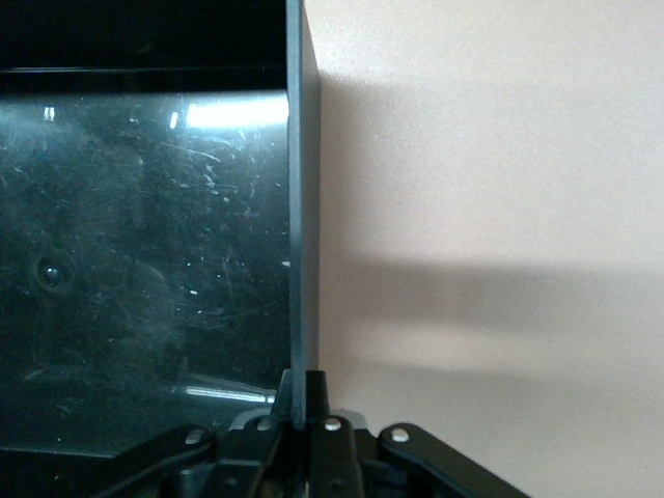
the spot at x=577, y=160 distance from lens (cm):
18.7
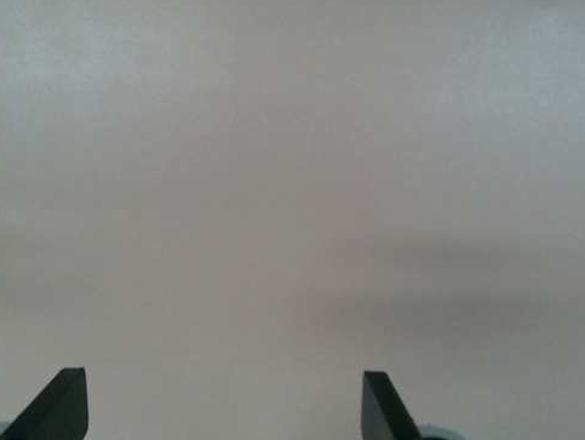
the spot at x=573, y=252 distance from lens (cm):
61.9
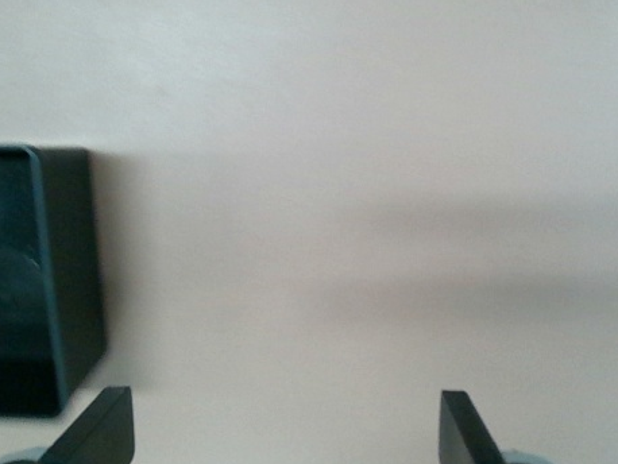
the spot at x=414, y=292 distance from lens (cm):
51.0
